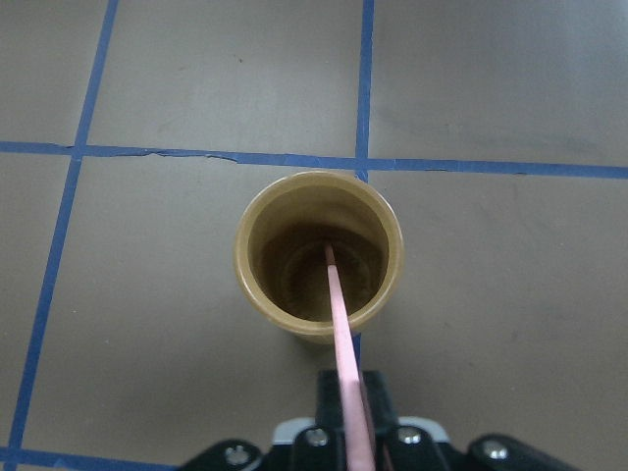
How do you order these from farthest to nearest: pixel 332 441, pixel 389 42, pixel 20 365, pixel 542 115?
pixel 389 42, pixel 542 115, pixel 20 365, pixel 332 441

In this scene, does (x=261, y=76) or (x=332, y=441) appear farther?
(x=261, y=76)

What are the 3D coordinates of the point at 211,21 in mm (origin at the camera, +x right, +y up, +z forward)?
(-99, 194, 414)

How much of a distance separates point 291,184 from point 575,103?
0.911 feet

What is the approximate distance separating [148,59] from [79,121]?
8.2 centimetres

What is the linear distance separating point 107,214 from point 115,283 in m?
0.06

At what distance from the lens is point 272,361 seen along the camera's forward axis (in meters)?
0.33

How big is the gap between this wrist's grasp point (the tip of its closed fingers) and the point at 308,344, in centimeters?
17.3

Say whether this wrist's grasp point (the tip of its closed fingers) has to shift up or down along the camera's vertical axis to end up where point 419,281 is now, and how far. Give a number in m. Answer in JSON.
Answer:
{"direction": "up", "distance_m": 0.024}

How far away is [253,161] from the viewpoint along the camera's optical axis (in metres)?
0.37

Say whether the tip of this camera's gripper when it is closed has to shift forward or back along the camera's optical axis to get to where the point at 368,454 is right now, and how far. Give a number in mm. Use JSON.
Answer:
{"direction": "back", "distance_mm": 33}

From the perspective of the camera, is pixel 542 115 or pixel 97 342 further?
pixel 542 115

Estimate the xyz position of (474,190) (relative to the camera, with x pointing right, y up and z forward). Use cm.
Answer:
(12.1, 3.3, 35.5)

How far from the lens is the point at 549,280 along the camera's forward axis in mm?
332

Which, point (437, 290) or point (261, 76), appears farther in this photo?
point (261, 76)

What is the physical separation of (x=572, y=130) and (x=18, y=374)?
46.9 cm

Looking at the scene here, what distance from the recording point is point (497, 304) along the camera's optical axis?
13.00 inches

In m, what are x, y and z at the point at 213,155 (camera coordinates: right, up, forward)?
(-0.088, 0.064, 0.377)

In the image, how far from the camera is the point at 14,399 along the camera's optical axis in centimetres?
33.3

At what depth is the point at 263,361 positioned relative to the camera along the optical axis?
0.33 metres

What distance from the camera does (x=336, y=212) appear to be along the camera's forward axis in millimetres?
257

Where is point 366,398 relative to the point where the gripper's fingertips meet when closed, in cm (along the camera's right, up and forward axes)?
(0.5, 0.4, -0.7)

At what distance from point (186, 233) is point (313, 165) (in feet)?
0.38

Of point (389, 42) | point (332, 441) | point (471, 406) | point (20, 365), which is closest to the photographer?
point (332, 441)

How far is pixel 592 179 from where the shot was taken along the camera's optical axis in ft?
1.15

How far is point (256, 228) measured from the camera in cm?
23.1

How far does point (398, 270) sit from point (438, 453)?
0.12 meters
